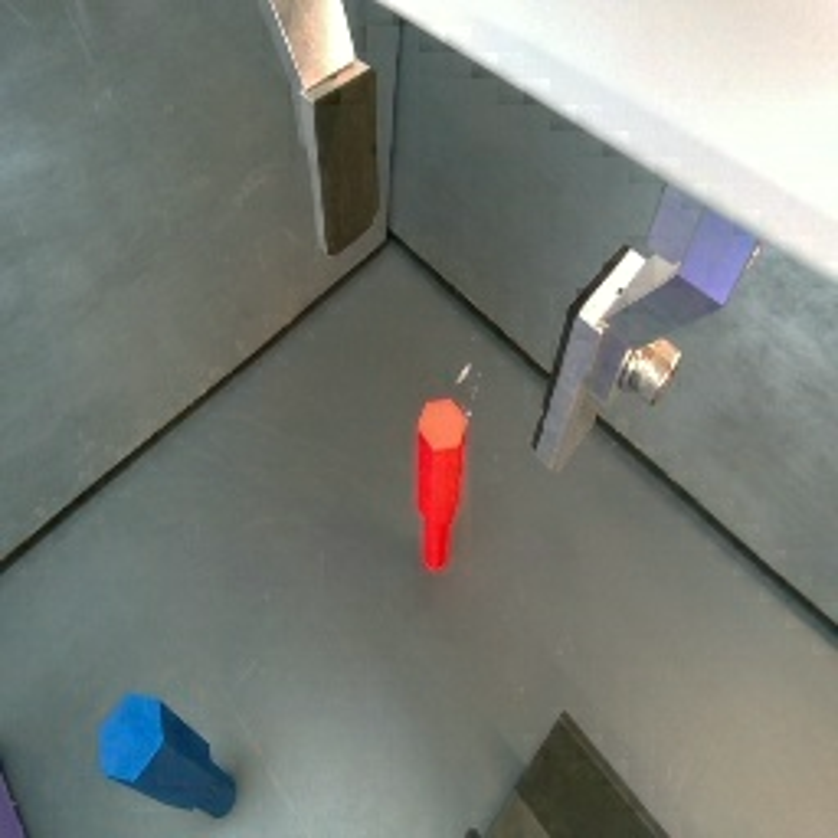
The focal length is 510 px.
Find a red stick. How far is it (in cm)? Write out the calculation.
Location: (437, 479)
Edges: (417, 484), (463, 484)
Apparent size = 463 - 417 = 46 px
Physical size: about 2.2 cm
Distance from the camera = focal length * physical size / apparent size = 510 * 2.2 / 46 = 24.4 cm
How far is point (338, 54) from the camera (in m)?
0.117
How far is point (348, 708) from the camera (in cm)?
27.2
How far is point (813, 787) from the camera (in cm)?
25.4
